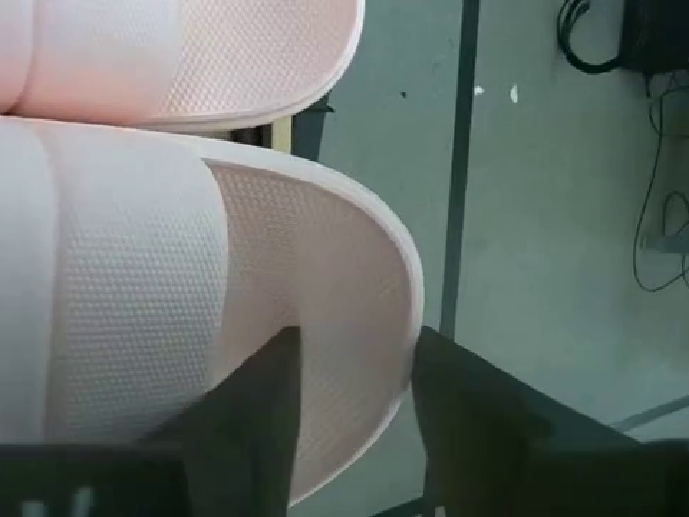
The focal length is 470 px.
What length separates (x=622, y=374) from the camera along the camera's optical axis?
7.400ft

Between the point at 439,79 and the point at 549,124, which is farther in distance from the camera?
the point at 549,124

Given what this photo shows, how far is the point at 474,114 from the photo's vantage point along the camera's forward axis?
1.562 meters

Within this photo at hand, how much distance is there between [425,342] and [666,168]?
2603 millimetres

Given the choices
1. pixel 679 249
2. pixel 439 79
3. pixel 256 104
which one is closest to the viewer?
pixel 256 104

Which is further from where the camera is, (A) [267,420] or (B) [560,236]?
(B) [560,236]

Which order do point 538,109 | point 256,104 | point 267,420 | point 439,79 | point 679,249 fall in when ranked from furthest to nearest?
1. point 679,249
2. point 538,109
3. point 439,79
4. point 256,104
5. point 267,420

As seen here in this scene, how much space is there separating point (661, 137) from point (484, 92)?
1122mm

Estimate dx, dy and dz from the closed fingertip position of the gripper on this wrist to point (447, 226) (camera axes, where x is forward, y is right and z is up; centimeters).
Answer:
(145.5, 33.2, 12.6)

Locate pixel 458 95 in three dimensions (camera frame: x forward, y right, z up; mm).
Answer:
(1518, 363, 521)

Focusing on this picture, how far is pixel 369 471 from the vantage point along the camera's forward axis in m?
1.440

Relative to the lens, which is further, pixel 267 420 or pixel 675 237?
pixel 675 237

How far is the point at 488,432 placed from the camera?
7.1 centimetres

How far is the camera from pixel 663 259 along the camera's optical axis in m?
2.304

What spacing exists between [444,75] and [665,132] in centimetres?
130.0

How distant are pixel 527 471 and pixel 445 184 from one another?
5.024 feet

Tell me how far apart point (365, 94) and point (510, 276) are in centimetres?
87.5

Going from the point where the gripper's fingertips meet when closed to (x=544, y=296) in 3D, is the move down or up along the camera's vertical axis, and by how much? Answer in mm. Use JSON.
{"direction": "down", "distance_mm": 131}

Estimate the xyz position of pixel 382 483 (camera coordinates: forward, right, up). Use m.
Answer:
(1.475, 0.119, -0.710)

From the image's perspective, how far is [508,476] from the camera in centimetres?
6.6

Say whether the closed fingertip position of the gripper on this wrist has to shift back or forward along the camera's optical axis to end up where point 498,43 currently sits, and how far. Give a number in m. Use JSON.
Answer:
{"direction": "forward", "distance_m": 1.467}

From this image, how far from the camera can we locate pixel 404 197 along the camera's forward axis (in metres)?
1.457

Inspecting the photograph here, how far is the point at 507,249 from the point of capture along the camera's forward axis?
1731mm

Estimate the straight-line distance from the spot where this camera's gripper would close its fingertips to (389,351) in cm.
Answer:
0.7

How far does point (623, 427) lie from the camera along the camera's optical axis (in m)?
2.316

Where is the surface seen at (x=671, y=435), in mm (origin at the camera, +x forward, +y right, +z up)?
(2558, 1731, -942)

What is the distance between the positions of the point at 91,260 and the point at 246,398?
0.037m
